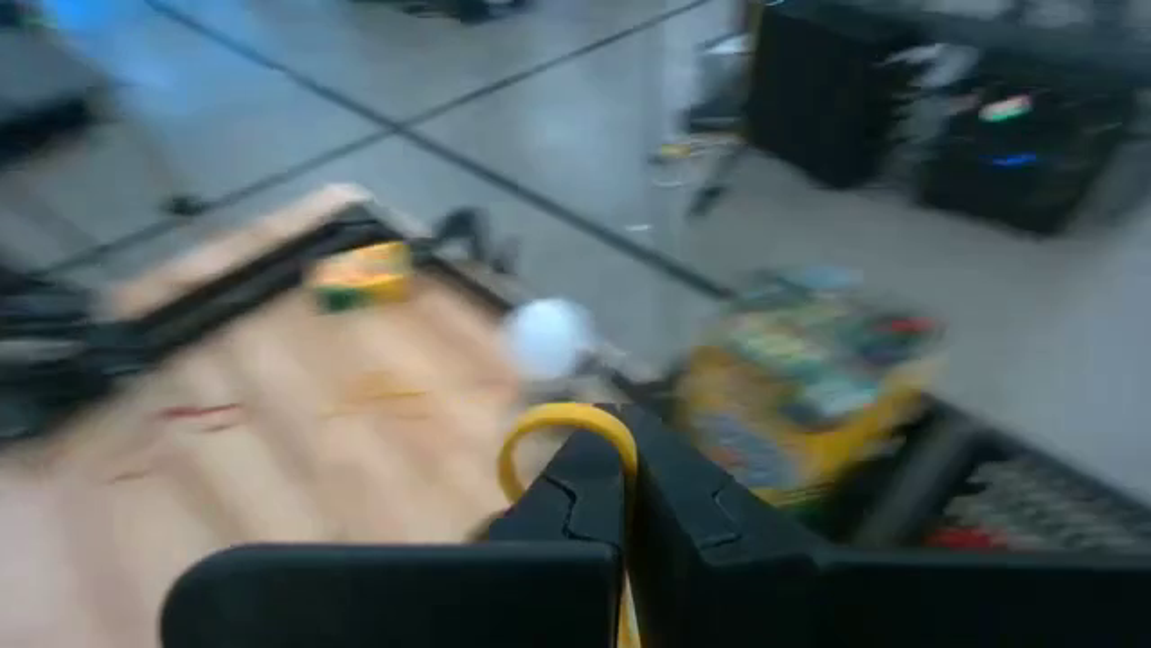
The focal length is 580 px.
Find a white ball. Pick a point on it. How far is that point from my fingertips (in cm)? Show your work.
Where the fingertips would meet: pixel (626, 426), depth ≈ 10.9 cm
White ball: pixel (549, 335), depth ≈ 40.5 cm
Ahead = object depth - fingertip depth = 40.5 - 10.9 = 29.6 cm
Right of the fingertips ≈ -2.5 cm
Down from the fingertips ≈ -1.3 cm
Total distance = √(ahead² + right² + down²) = √(29.6² + (-2.5)² + (-1.3)²) = 29.7 cm
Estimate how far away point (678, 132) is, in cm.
270.4
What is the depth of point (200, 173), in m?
2.668
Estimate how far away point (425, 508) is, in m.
0.471
